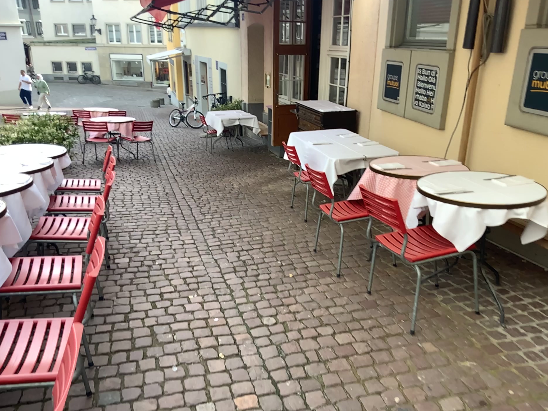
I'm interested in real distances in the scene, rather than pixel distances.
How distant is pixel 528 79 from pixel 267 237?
2384 millimetres

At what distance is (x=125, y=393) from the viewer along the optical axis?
2.10m

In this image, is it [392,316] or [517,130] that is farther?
[517,130]

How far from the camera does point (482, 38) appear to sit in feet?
12.6

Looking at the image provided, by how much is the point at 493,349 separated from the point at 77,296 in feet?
7.56

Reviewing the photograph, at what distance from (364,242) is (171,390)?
92.1 inches

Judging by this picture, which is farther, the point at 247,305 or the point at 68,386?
the point at 247,305

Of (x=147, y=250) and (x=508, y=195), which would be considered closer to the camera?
(x=508, y=195)

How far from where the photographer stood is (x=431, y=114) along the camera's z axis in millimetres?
4679

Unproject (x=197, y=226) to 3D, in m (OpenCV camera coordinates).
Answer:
(-0.74, 0.21, 4.53)

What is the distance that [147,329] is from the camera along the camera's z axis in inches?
104

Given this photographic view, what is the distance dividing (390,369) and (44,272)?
5.95 ft

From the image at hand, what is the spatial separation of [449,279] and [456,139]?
63.6 inches

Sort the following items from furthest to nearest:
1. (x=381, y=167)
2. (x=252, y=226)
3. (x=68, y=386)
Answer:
1. (x=252, y=226)
2. (x=381, y=167)
3. (x=68, y=386)

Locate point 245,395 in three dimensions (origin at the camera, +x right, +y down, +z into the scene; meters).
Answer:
(-0.13, 0.86, 2.11)

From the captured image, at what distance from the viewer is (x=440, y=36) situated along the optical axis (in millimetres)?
4314

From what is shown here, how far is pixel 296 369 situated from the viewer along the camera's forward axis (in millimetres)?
2297

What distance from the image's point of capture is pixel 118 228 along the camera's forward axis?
14.4 feet

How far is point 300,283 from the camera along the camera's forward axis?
3255 mm

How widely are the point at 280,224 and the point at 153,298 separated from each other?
180cm

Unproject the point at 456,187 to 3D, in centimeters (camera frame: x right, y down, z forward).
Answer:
(107, -11, 276)

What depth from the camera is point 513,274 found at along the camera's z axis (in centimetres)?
328

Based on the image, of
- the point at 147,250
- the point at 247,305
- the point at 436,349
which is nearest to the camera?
the point at 436,349
